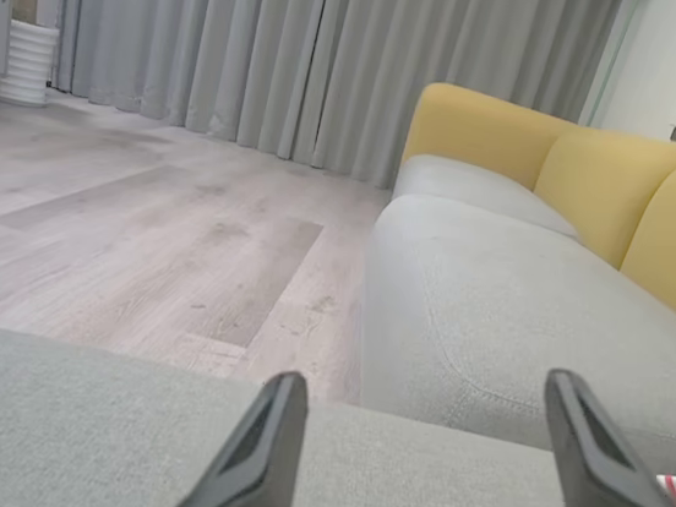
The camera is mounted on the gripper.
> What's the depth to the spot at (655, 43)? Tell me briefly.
2.68 m from the camera.
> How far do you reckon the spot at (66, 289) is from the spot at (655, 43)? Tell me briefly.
Just about 2.63 m.
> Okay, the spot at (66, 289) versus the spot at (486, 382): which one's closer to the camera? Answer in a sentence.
The spot at (486, 382) is nearer.
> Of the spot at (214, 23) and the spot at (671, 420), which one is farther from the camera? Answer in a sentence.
The spot at (214, 23) is more distant.
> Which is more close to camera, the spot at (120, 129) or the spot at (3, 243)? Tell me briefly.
Going with the spot at (3, 243).
